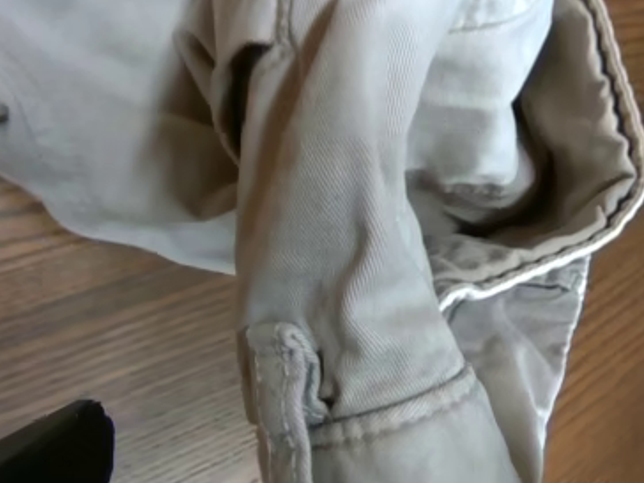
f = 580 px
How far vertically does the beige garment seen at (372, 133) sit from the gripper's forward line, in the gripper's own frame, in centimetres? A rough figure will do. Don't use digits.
up by four centimetres
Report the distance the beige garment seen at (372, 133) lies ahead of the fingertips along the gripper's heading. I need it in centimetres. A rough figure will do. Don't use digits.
two centimetres
